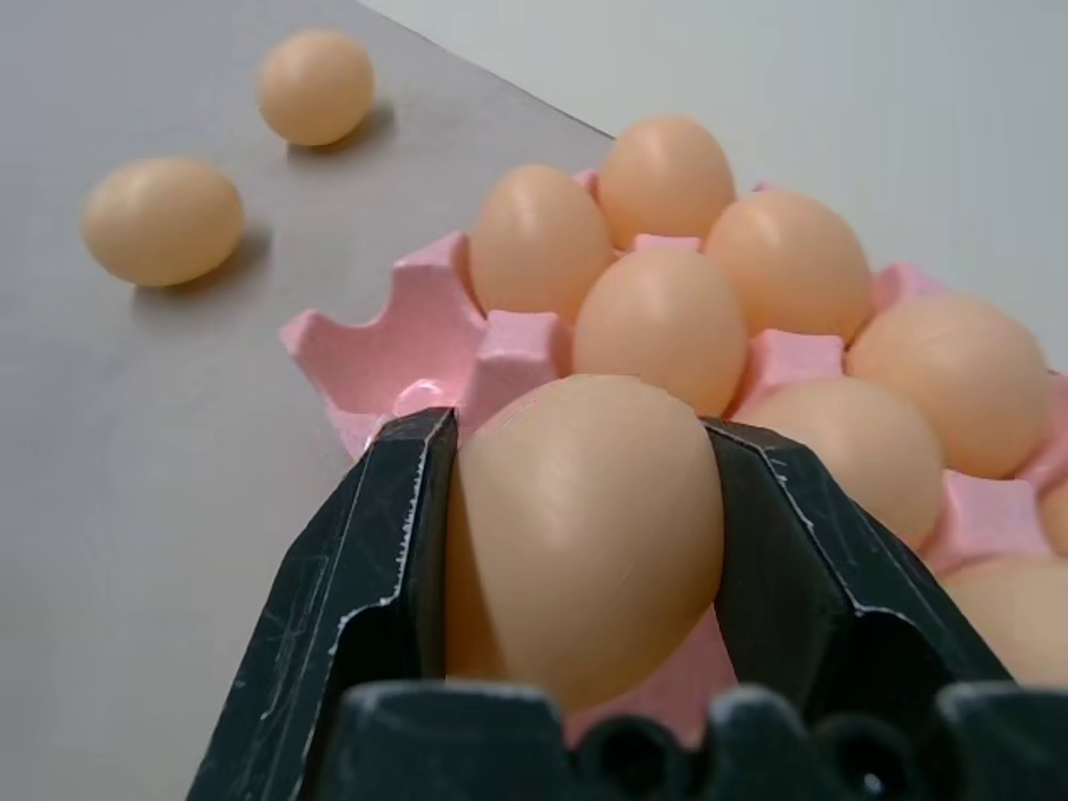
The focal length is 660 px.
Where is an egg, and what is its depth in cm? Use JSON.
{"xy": [584, 554], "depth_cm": 7.5}
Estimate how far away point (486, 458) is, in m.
0.084
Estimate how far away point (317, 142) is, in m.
0.268
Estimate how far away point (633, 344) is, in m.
0.137
